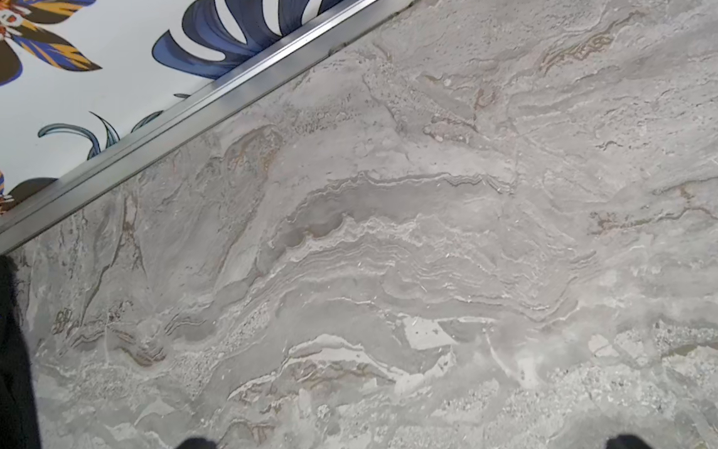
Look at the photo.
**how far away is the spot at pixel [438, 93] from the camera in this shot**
approximately 31.2 cm

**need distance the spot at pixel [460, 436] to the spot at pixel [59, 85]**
approximately 39.9 cm

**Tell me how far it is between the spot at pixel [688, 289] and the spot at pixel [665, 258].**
approximately 2.1 cm

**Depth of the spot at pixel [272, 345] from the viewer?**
approximately 32.4 cm

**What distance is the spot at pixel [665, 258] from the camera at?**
approximately 23.5 cm

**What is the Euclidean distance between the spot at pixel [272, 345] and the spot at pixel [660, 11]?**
approximately 35.0 cm

